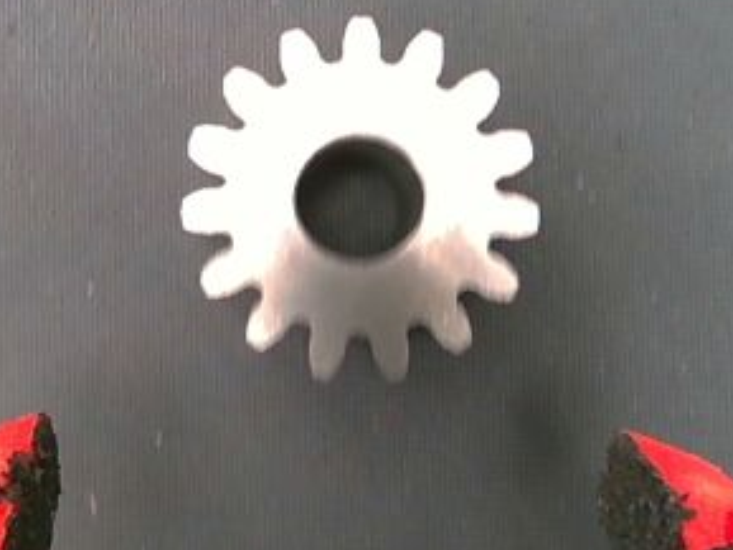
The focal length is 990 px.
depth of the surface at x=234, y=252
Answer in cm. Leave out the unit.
11.6
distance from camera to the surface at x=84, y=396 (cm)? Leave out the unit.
13.9
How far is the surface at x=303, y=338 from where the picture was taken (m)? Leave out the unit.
0.142
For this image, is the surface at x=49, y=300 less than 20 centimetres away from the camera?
Yes.
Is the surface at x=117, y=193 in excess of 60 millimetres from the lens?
Yes.
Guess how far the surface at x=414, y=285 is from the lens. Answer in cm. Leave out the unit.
11.8
